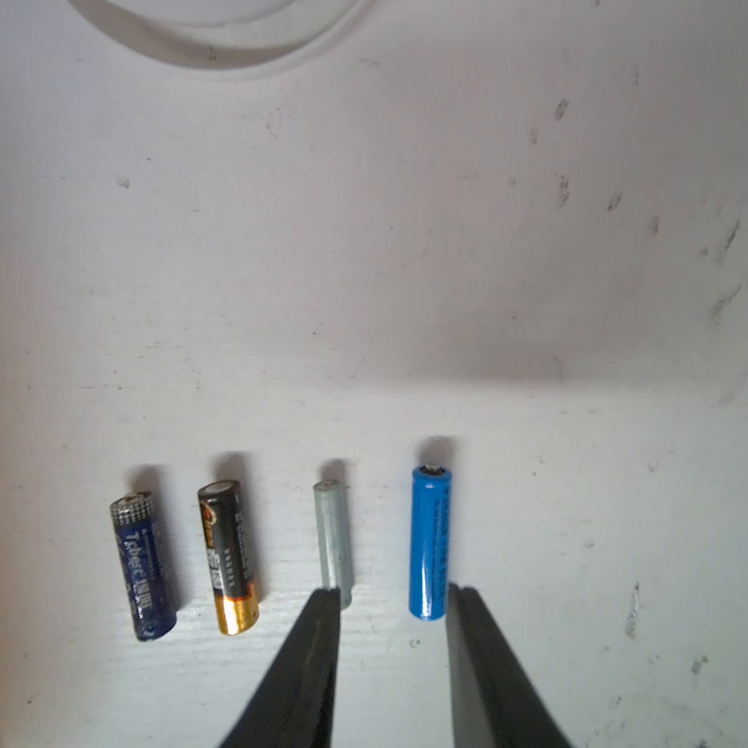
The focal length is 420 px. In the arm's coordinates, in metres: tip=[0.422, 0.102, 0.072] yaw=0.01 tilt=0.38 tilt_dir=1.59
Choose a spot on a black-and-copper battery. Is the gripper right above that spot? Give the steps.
Black-and-copper battery: at (236, 603)
Where the gripper would land: (390, 503)
Offset right in the image ~ -0.054 m
Offset up in the image ~ -0.030 m
Image right, in the arm's axes = (cos(yaw), sin(yaw)) = (cos(0.01), sin(0.01)) = (1.000, 0.010)
Image up, in the arm's axes = (-sin(yaw), cos(yaw)) = (-0.010, 1.000)
Move = offset right * image right + offset up * image up = -0.054 * (1.000, 0.010) + (-0.030) * (-0.010, 1.000) = (-0.054, -0.031) m
Target = tip + move = (0.422, 0.102) + (-0.054, -0.031) = (0.368, 0.071) m
Length of the move = sqrt((-0.054)**2 + (-0.031)**2) = 0.062 m
Lined up (within 0.02 m)? 0.062 >= 0.02, so no
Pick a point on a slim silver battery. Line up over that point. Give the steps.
Slim silver battery: at (328, 492)
Where the gripper would land: (390, 503)
Offset right in the image ~ -0.022 m
Offset up in the image ~ 0.007 m
Image right, in the arm's axes = (cos(yaw), sin(yaw)) = (cos(0.01), sin(0.01)) = (1.000, 0.010)
Image up, in the arm's axes = (-sin(yaw), cos(yaw)) = (-0.010, 1.000)
Move = offset right * image right + offset up * image up = -0.022 * (1.000, 0.010) + 0.007 * (-0.010, 1.000) = (-0.022, 0.007) m
Target = tip + move = (0.422, 0.102) + (-0.022, 0.007) = (0.400, 0.109) m
Length of the move = sqrt((-0.022)**2 + 0.007**2) = 0.023 m
Lined up before the move (within 0.02 m)? 0.023 >= 0.02, so no
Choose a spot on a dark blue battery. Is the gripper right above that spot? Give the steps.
Dark blue battery: at (133, 512)
Where the gripper would land: (390, 503)
Offset right in the image ~ -0.089 m
Offset up in the image ~ 0.001 m
Image right, in the arm's axes = (cos(yaw), sin(yaw)) = (cos(0.01), sin(0.01)) = (1.000, 0.010)
Image up, in the arm's axes = (-sin(yaw), cos(yaw)) = (-0.010, 1.000)
Move = offset right * image right + offset up * image up = -0.089 * (1.000, 0.010) + 0.001 * (-0.010, 1.000) = (-0.089, 0.000) m
Target = tip + move = (0.422, 0.102) + (-0.089, 0.000) = (0.333, 0.102) m
Length of the move = sqrt((-0.089)**2 + 0.000**2) = 0.089 m
Lined up (within 0.02 m)? 0.089 >= 0.02, so no
